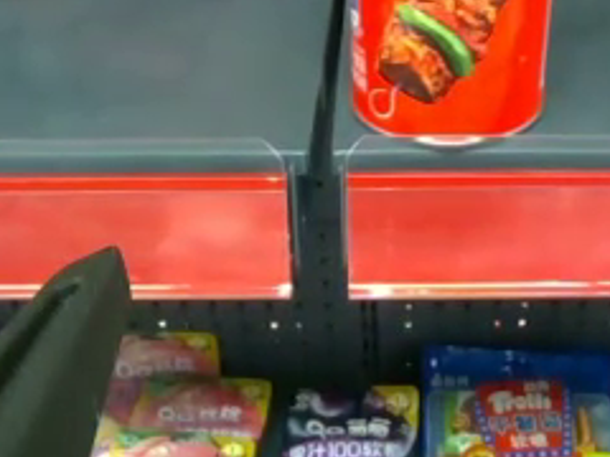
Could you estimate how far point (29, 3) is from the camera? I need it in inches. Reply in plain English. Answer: Point (29, 3) appears at a camera distance of 15.2 in.
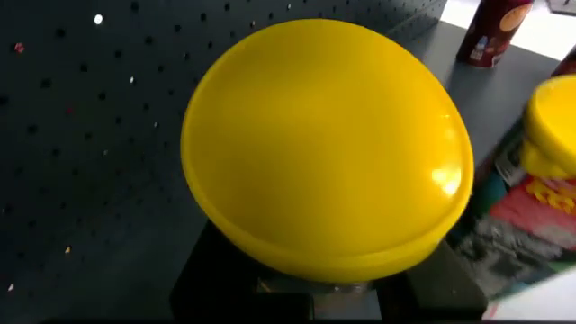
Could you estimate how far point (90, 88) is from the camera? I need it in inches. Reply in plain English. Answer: Point (90, 88) appears at a camera distance of 9.0 in.
